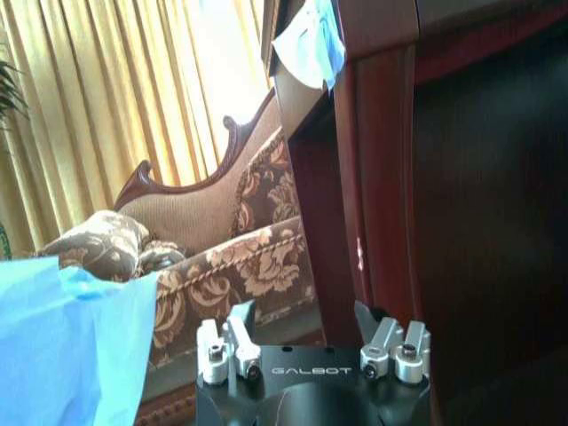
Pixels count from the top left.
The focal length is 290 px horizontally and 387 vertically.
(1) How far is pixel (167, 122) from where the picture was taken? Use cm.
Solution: approx. 239.1 cm
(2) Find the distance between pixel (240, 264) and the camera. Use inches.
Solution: approx. 37.6 in
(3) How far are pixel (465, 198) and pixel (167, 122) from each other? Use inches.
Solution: approx. 89.8 in
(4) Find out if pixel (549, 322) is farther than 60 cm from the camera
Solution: yep
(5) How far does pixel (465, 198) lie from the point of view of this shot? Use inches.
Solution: approx. 28.2 in
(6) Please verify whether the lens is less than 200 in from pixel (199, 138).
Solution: yep
